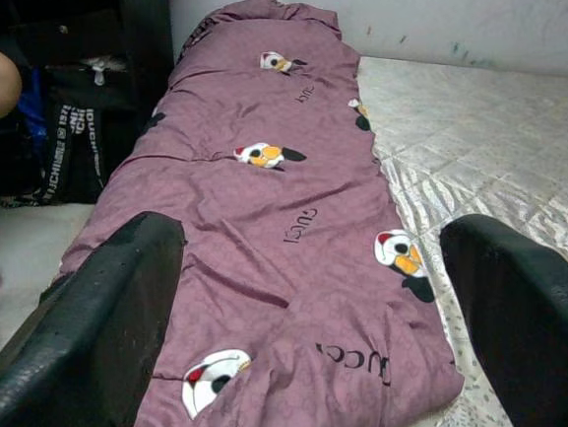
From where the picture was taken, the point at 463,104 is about 111.5 centimeters away.
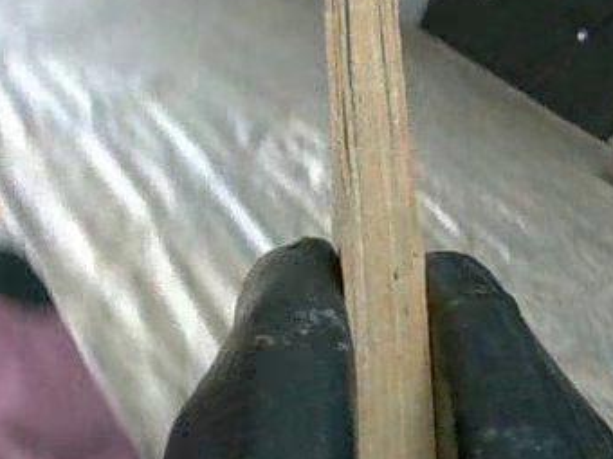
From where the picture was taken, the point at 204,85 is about 68.4 centimeters away.
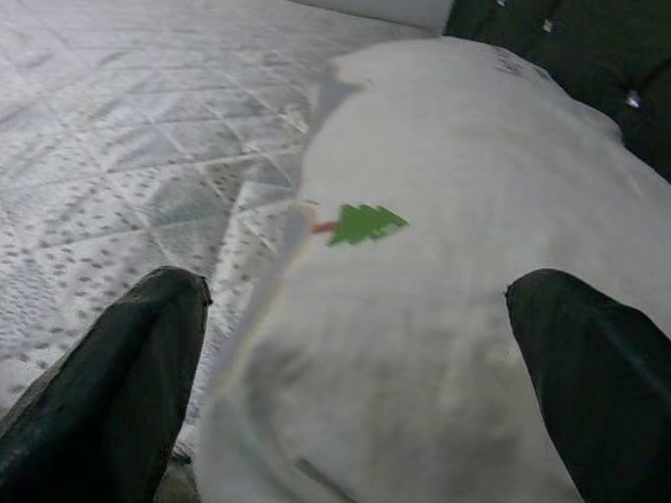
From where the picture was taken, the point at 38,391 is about 5.9 centimeters away.
